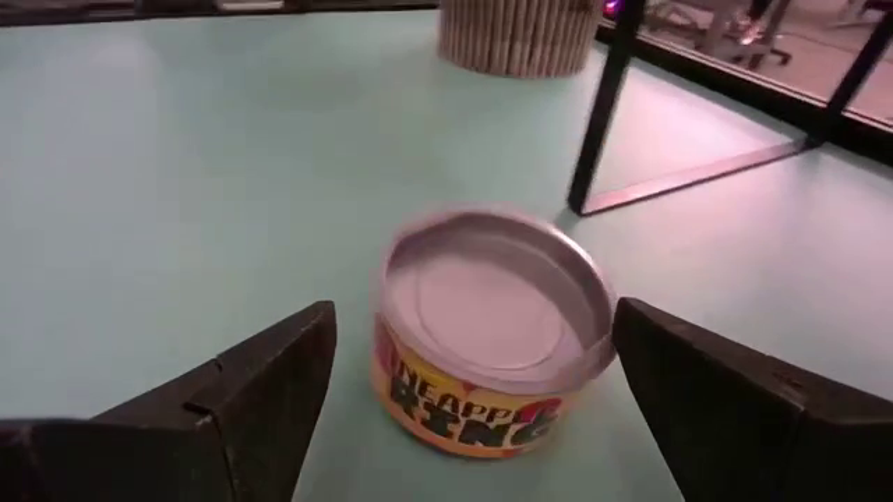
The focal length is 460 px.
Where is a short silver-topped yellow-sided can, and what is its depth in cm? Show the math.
Pixel: (491, 328)
Endpoints: (475, 456), (515, 217)
Apparent size = √((515 - 475)² + (456 - 217)²) = 242 px
Physical size ≈ 6.5 cm
Depth = focal length × physical size / apparent size = 460 × 6.5 / 242 = 12.4 cm
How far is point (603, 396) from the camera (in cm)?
14.1
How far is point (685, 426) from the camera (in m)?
0.082
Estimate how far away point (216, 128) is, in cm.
26.0
